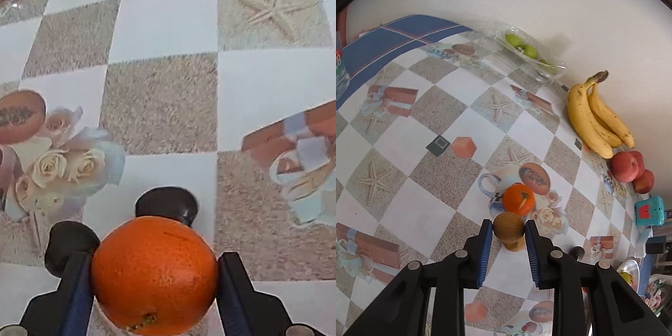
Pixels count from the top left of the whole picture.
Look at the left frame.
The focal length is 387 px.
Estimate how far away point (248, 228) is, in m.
0.163
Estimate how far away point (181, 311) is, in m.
0.100
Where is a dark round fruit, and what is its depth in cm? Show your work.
Location: (165, 206)
Opposite edges: (139, 198), (197, 209)
Size in the image = √((197 - 139)² + (209 - 198)²) = 59 px
Real size ≈ 2.5 cm
Distance from the camera = focal length · real size / size in the image = 387 · 2.5 / 59 = 16.4 cm
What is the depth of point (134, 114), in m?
0.207
